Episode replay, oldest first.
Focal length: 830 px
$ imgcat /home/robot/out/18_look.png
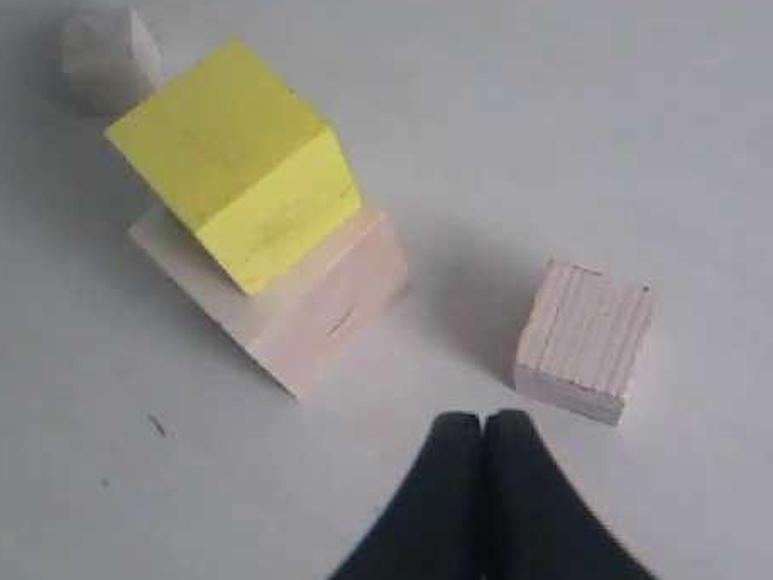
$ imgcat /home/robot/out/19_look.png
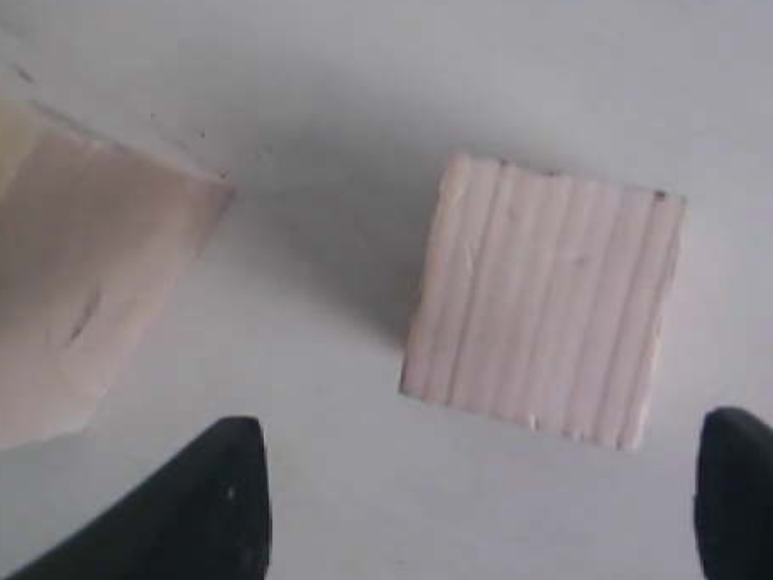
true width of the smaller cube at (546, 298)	4.8 centimetres
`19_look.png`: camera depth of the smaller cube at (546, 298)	16.1 centimetres
